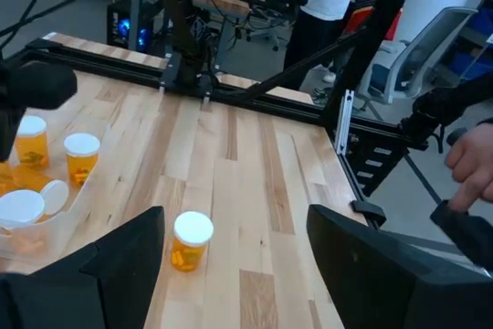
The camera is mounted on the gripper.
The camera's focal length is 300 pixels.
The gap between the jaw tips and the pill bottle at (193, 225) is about 235 mm.
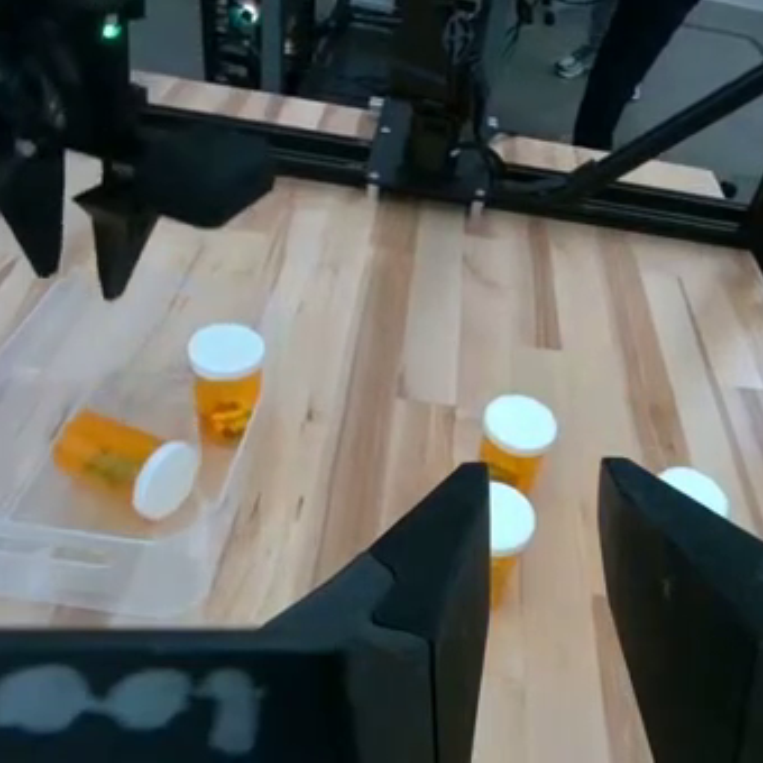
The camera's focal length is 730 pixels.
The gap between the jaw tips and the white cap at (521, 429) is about 331 mm.
